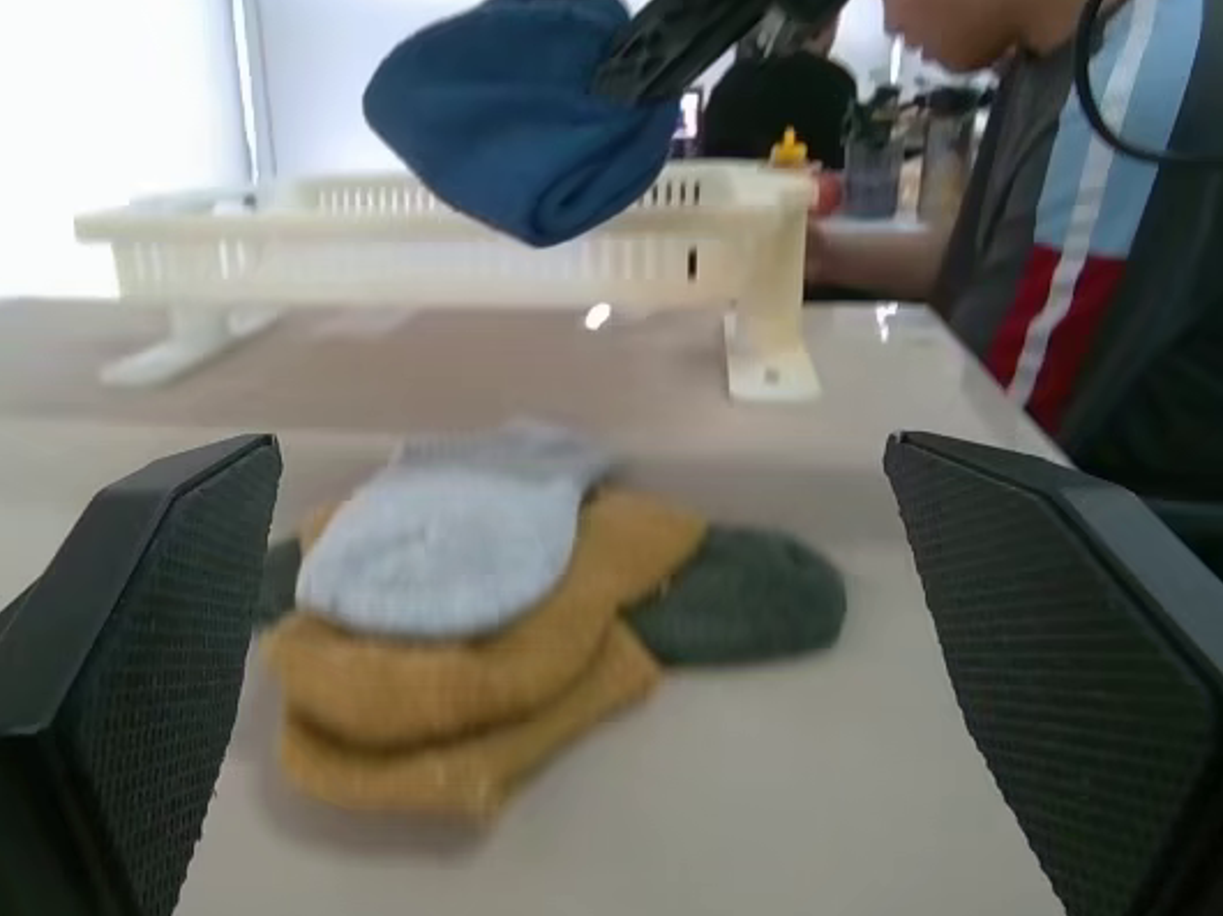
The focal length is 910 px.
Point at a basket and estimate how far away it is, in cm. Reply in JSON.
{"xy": [711, 238], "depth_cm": 39.3}
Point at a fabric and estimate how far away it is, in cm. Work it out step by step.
Pixel: (485, 107)
Endpoints: (468, 12), (586, 229)
Span in the image = √((586 - 468)² + (229 - 12)²) = 247 px
Physical span ≈ 7.7 cm
Distance = focal length × physical span / span in the image = 910 × 7.7 / 247 = 28.4 cm
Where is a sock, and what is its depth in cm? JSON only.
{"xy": [448, 545], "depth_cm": 27.8}
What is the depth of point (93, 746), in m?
0.059
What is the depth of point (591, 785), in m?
0.206
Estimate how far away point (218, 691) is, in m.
0.080
